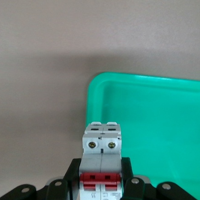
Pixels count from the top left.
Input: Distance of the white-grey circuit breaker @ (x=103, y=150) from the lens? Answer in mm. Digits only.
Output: 161
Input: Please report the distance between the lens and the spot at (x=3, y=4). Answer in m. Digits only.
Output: 0.308
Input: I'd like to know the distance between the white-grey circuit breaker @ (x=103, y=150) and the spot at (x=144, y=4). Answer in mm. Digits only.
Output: 244
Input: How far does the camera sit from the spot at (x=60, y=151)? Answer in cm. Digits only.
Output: 37.2
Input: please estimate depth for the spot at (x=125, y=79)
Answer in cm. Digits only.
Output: 29.3
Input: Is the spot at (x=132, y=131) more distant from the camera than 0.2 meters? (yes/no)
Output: Yes
